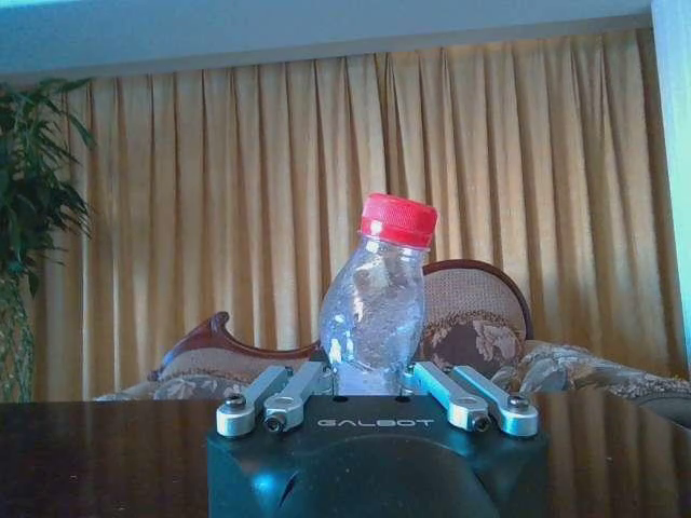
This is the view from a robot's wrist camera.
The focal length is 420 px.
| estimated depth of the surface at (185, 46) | 2.23 metres |
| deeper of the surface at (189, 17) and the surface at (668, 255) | the surface at (668, 255) |
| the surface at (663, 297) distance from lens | 2.25 metres |
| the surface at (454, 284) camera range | 1.82 metres |
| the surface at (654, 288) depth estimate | 2.27 metres |
